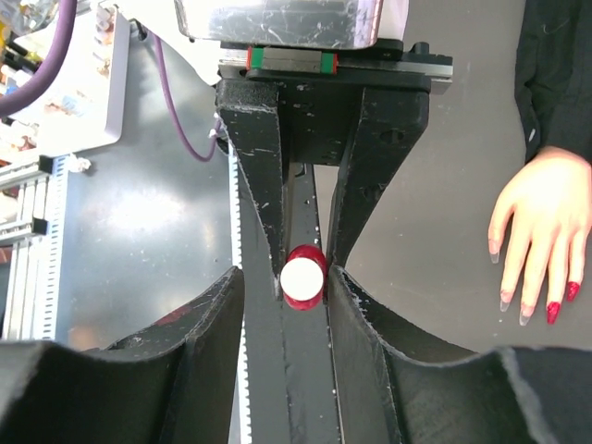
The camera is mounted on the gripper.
Can you tell me which is farther away, the surface at (187, 370) or the surface at (189, 314)?

The surface at (189, 314)

I need to know: is the surface at (430, 90) nearer the camera than the surface at (138, 285) is?

Yep

What is the distance between the camera and the surface at (445, 87)?

12.3 centimeters

Estimate depth: the surface at (328, 73).

11.6 centimeters

What's the distance from my viewpoint to the surface at (466, 82)?

45.7 centimeters

If I drew a straight line from the surface at (187, 370) to the surface at (466, 82), how long would it be?

50.3 centimeters

